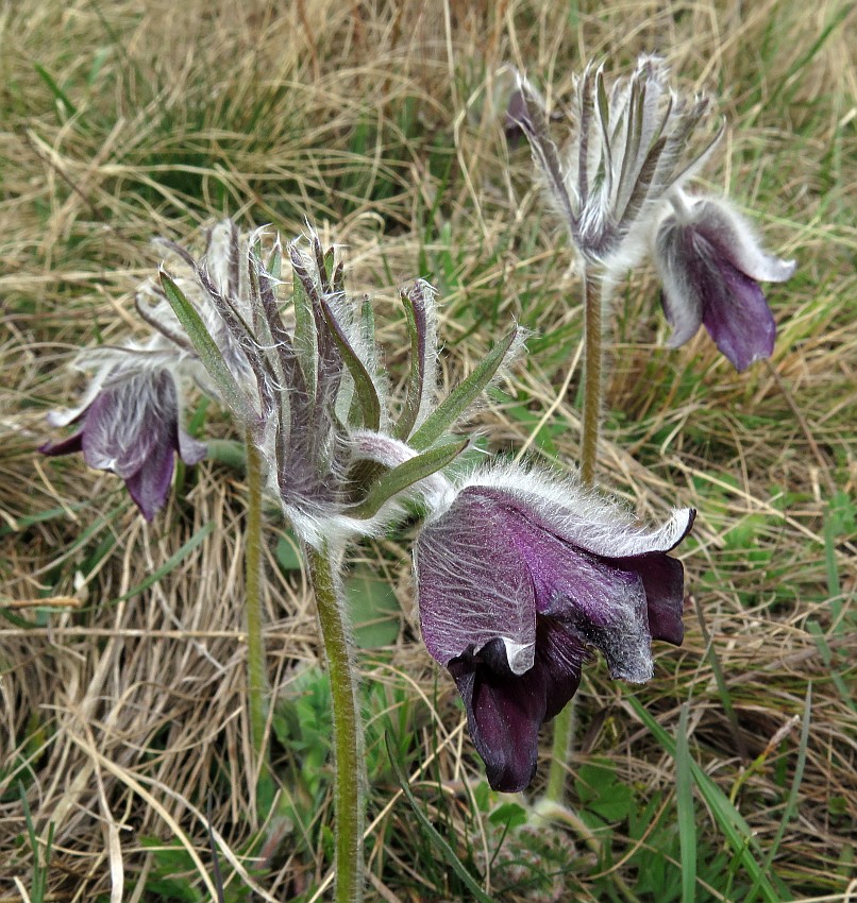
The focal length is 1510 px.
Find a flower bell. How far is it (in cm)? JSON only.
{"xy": [539, 603], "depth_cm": 15.6}
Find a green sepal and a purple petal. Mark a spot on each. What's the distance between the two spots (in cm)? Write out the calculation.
Green sepal: at (208, 353), depth ≈ 17.1 cm
Purple petal: at (583, 516), depth ≈ 16.3 cm
Difference across the image ≈ 4.5 cm
Depth difference = 17.1 − 16.3 = 0.8 cm
Straight-line distance = √(difference across the image² + depth difference²) = √(4.5² + 0.8²) = 4.6 cm
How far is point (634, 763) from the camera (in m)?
0.23
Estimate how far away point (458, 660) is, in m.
0.16
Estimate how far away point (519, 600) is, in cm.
15.7
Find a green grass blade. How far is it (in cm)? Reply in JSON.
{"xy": [721, 815], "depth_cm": 19.5}
